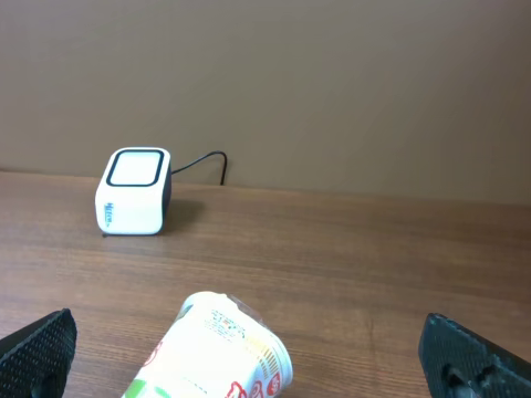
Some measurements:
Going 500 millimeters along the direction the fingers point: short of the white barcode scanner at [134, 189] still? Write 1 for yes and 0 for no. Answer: 0
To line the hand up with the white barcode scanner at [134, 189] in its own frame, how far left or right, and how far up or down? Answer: 0.155 meters to the left; 0.119 meters down
